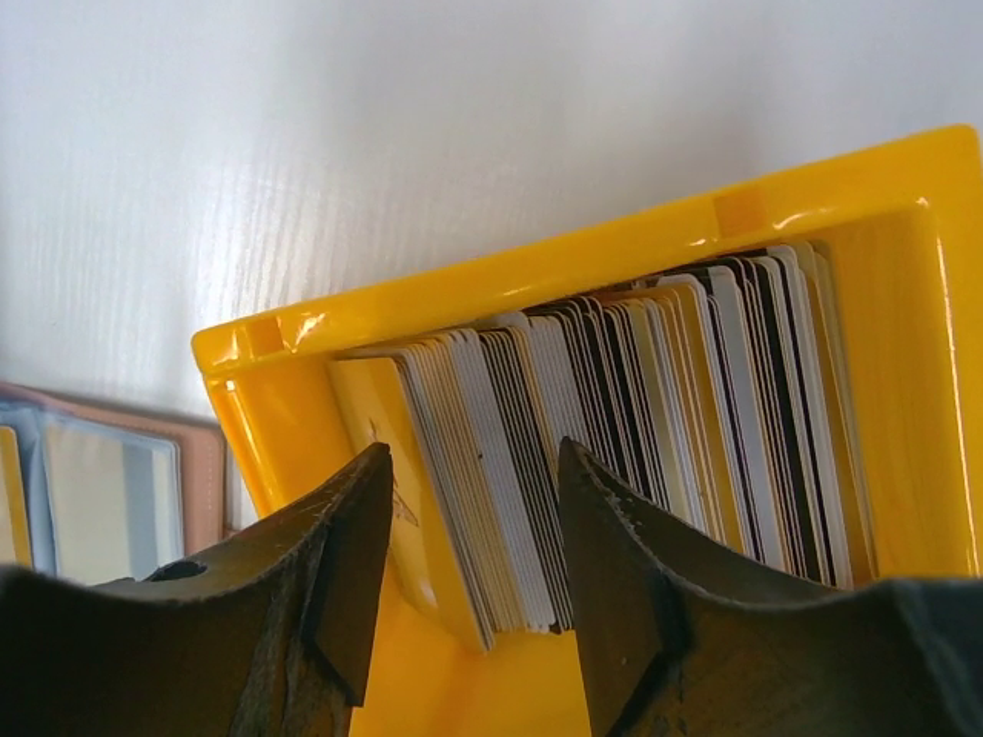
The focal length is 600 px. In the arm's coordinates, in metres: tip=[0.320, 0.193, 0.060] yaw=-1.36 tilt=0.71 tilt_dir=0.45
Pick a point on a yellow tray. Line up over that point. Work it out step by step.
Yellow tray: pixel (615, 261)
Going straight down, the gripper lands at: (484, 443)
Error right in the image: about 0.032 m
Error up in the image: about 0.047 m
Image right, in the arm's axes = (cos(yaw), sin(yaw)) = (cos(-1.36), sin(-1.36)) = (0.209, -0.978)
Image up, in the arm's axes = (-sin(yaw), cos(yaw)) = (0.978, 0.209)
Move = error right * image right + error up * image up = 0.032 * (0.209, -0.978) + 0.047 * (0.978, 0.209) = (0.053, -0.021) m
Goal = tip + move = (0.320, 0.193) + (0.053, -0.021) = (0.373, 0.172) m
Distance to move = sqrt(0.053^2 + (-0.021)^2) = 0.057 m
Lined up to begin with (within 0.02 m)? 0.057 >= 0.02, so no
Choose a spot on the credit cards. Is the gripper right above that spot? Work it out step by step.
Credit cards: pixel (615, 398)
Going straight down, the gripper lands at: (484, 443)
Error right in the image: about 0.034 m
Error up in the image: about 0.013 m
Image right, in the arm's axes = (cos(yaw), sin(yaw)) = (cos(-1.36), sin(-1.36)) = (0.209, -0.978)
Image up, in the arm's axes = (-sin(yaw), cos(yaw)) = (0.978, 0.209)
Move = error right * image right + error up * image up = 0.034 * (0.209, -0.978) + 0.013 * (0.978, 0.209) = (0.020, -0.031) m
Goal = tip + move = (0.320, 0.193) + (0.020, -0.031) = (0.340, 0.162) m
Distance to move = sqrt(0.020^2 + (-0.031)^2) = 0.037 m
Lined up (within 0.02 m)? 0.037 >= 0.02, so no
